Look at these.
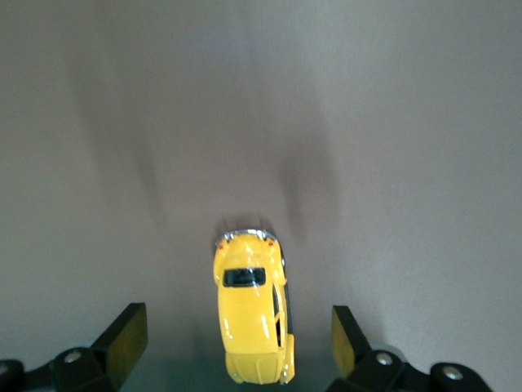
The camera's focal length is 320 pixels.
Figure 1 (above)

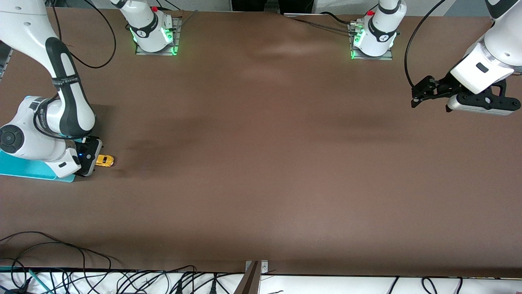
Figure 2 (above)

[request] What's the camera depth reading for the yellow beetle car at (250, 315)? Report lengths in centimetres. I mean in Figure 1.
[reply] 18.4
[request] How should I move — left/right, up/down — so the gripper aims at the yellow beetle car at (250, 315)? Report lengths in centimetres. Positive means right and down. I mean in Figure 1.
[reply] [0.4, 1.2]
